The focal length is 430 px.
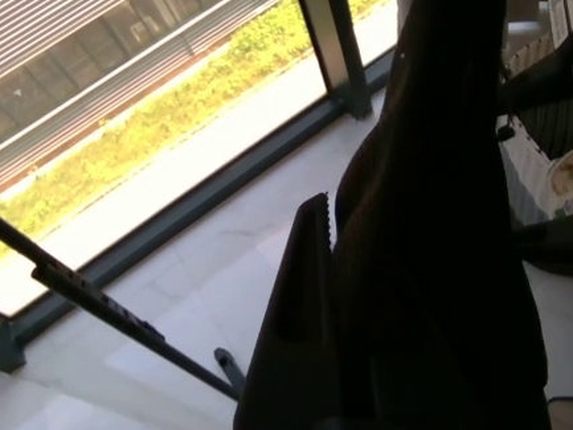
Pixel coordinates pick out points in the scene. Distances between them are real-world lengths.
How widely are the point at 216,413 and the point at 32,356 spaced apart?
58.6cm

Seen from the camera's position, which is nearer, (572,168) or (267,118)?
(572,168)

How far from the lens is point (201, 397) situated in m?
1.003

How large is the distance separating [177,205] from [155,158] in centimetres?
15.9

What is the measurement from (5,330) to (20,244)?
2.873 feet

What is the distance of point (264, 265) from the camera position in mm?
1173

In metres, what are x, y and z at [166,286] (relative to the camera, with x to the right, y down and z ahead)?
(-0.336, 0.201, 1.221)

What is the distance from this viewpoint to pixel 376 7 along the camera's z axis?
53.17 inches

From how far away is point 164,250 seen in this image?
4.237ft

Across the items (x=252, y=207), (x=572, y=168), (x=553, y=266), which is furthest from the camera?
(x=252, y=207)

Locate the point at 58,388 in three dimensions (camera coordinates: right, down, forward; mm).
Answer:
(-582, 445, 1113)

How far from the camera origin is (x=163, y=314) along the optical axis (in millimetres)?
1172

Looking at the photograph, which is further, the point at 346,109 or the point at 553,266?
the point at 346,109

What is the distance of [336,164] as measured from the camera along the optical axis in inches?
51.09

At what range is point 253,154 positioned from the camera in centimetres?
135.2

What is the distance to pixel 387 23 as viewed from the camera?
1.399 metres

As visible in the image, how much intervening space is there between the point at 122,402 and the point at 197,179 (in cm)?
65.5

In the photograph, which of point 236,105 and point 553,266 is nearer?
point 553,266

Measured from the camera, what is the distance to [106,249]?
1.301 metres

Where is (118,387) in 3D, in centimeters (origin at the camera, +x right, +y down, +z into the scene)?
(-41.3, 42.5, 107.1)

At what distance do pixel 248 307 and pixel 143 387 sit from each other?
1.029ft

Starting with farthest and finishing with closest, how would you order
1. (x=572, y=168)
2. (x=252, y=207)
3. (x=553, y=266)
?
(x=252, y=207) > (x=553, y=266) > (x=572, y=168)

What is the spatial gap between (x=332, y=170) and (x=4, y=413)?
1084 mm
